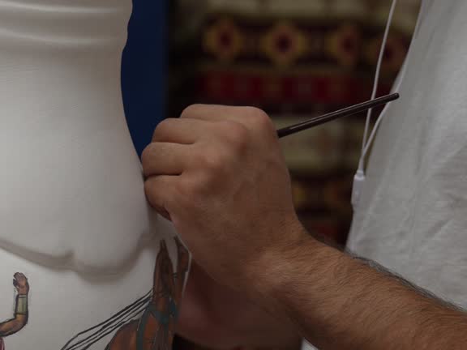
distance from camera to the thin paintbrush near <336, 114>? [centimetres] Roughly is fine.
76 centimetres
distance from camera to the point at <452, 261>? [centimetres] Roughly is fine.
85 centimetres
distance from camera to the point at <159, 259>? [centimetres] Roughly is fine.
75 centimetres
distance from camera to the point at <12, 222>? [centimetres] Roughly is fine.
67 centimetres
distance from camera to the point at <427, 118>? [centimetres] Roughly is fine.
87 centimetres
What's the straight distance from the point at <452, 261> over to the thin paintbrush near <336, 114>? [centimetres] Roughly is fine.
17 centimetres
